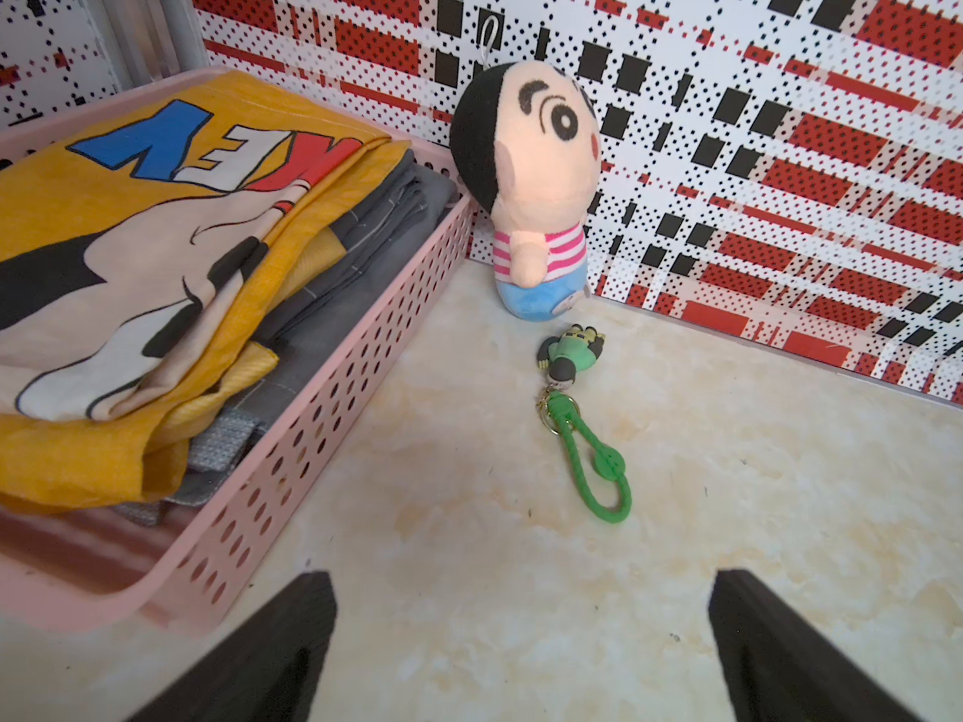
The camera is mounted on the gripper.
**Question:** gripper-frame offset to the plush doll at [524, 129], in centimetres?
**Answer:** Using the gripper's own axes, the move from the fingertips to the plush doll at [524, 129] is 0.2 centimetres to the right, 8.3 centimetres up and 22.6 centimetres forward.

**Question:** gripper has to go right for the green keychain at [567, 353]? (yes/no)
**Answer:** Yes.

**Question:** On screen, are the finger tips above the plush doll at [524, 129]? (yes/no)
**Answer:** No.

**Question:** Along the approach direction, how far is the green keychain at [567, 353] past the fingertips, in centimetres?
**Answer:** 23.0 centimetres more.

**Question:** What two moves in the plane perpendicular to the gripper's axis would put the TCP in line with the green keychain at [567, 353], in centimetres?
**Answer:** It's 3.6 centimetres to the right and 6.3 centimetres down in the gripper's frame.

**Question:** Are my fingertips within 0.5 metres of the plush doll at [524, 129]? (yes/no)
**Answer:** Yes.

